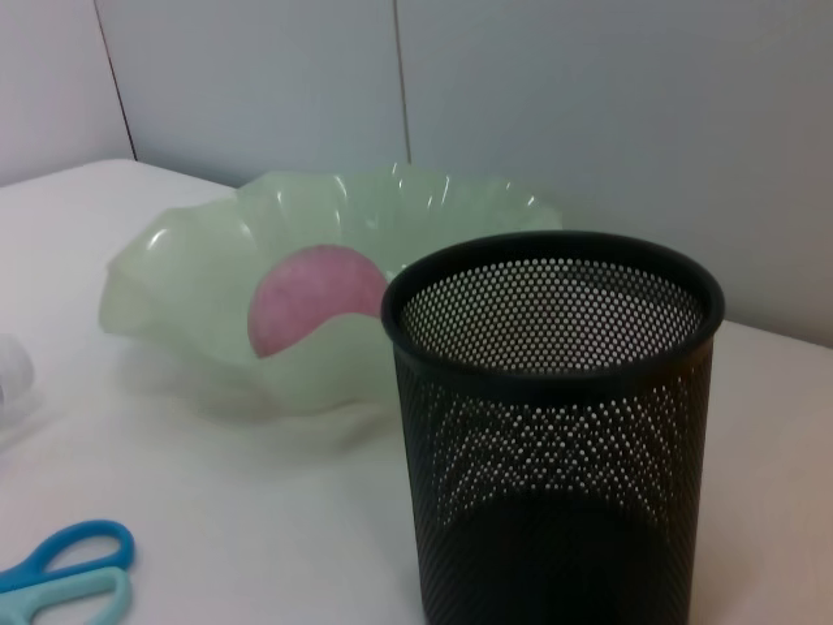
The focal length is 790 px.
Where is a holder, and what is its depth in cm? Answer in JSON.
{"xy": [552, 431], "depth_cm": 17.2}
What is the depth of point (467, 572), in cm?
20.7
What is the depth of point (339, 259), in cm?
34.9
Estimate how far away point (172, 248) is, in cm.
41.2
